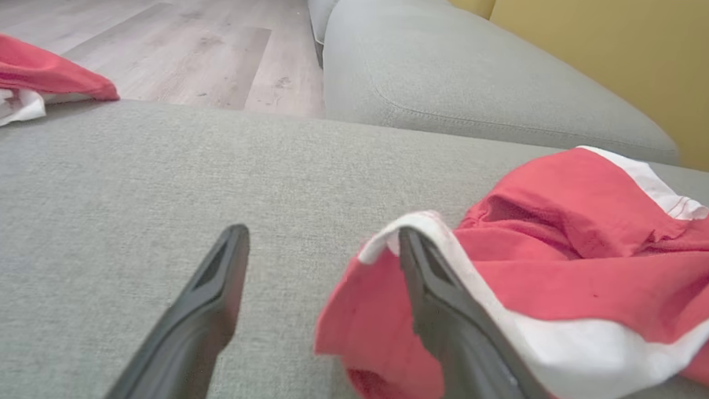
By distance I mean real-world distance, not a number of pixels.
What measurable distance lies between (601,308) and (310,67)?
1.714 metres

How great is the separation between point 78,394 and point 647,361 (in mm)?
220

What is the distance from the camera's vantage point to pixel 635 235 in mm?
226

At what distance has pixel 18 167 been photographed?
23.1cm

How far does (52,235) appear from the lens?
0.615 ft

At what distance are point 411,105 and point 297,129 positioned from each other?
0.271m

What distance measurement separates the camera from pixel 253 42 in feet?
6.187

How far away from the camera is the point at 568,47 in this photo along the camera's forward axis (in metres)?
1.065

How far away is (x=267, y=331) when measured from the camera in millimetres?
167

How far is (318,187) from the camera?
0.866 feet

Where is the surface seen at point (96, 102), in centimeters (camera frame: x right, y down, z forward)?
(-24.5, -9.3, 34.2)

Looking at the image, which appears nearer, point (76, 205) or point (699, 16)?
point (76, 205)

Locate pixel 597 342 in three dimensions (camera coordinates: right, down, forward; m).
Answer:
(0.090, 0.053, 0.147)

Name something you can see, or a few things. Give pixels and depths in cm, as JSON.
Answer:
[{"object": "garment", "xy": [605, 266], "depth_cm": 17.4}]

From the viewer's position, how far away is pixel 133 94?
3.838 feet

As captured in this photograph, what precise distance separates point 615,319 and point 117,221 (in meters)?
0.243

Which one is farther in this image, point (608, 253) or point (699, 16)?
point (699, 16)

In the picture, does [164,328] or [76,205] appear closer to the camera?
[164,328]
